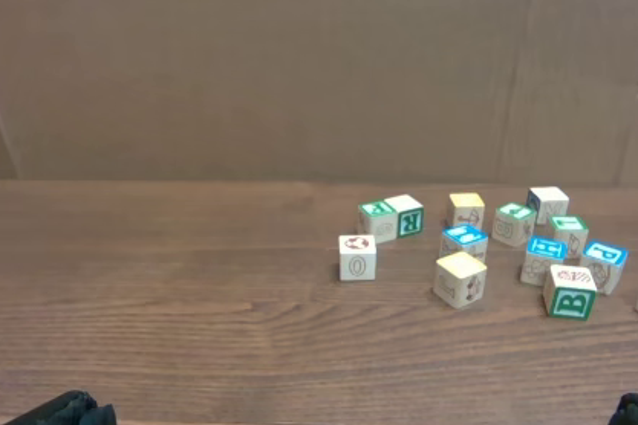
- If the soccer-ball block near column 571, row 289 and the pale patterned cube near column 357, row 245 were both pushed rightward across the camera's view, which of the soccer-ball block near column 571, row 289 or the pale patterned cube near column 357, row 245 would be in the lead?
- The soccer-ball block
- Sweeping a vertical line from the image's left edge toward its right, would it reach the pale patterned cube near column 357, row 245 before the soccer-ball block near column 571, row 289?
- Yes
